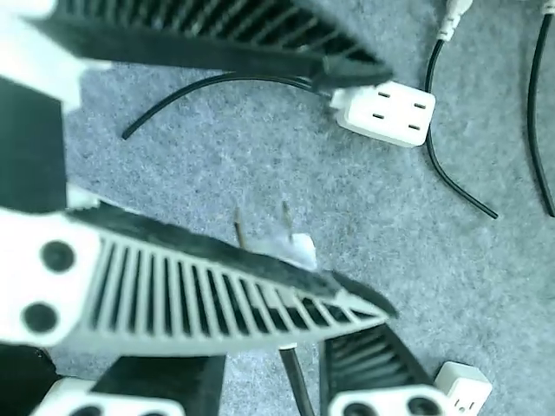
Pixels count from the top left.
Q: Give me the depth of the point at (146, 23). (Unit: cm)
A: It's about 6.9cm away.
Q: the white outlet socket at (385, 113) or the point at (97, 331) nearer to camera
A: Looks like the point at (97, 331).
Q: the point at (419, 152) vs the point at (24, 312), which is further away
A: The point at (419, 152) is further away.
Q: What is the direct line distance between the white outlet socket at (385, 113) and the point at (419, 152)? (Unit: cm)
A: I'd say 4.4cm.
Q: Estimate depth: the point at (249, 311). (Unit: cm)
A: Around 7.7cm.
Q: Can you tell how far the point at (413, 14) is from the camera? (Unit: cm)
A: The point at (413, 14) sits about 22.6cm away.
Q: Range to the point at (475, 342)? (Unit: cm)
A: The camera is 28.1cm from the point at (475, 342).
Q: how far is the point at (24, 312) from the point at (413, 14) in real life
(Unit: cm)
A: 23.7cm or so.
